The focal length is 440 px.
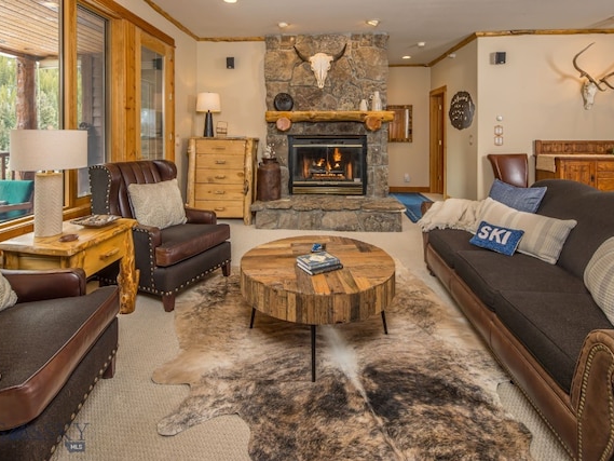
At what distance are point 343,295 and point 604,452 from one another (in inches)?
42.7

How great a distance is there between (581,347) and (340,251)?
1.48 m

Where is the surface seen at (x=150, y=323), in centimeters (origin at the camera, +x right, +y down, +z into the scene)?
(-99, 59, 276)

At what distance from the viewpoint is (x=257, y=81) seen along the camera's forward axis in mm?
6357

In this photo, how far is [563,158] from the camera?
17.7ft

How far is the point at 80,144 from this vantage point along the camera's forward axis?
8.02 feet

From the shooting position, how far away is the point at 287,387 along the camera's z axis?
6.65ft

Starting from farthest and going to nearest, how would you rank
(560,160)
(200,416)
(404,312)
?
(560,160) > (404,312) > (200,416)

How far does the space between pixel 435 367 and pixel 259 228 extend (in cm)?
367

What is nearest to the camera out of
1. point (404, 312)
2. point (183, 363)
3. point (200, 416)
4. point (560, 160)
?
point (200, 416)

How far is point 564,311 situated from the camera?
1847 millimetres

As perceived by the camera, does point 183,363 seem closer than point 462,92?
Yes

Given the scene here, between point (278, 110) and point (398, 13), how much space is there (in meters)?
1.99

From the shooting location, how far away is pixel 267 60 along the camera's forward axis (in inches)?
243

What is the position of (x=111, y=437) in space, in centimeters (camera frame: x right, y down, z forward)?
(-75, 80, 168)

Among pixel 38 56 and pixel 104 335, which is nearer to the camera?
pixel 104 335

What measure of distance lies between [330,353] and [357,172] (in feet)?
14.1

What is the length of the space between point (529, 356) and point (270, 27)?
5270 mm

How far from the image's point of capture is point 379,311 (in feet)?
7.18

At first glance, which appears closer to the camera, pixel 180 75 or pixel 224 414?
pixel 224 414

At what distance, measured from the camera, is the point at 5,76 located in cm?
281

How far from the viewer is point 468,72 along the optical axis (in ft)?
21.3

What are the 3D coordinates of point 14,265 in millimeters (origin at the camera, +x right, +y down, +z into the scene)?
(-1543, 182, 2303)
